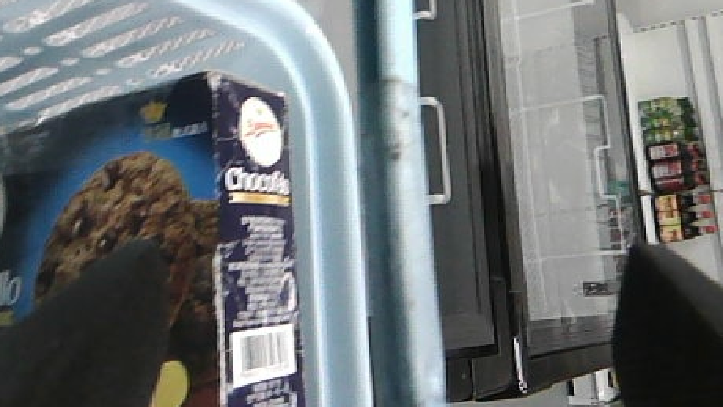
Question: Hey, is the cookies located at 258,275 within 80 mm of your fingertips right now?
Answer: No.

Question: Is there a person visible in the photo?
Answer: No, there is not.

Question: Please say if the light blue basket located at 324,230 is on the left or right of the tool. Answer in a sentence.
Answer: The side of the gripper that the light blue basket located at 324,230 is on is the left.

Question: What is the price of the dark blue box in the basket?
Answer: The price of the box cannot be determined from the photo.

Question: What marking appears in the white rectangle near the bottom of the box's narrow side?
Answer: A barcode of dark vertical lines is printed there.

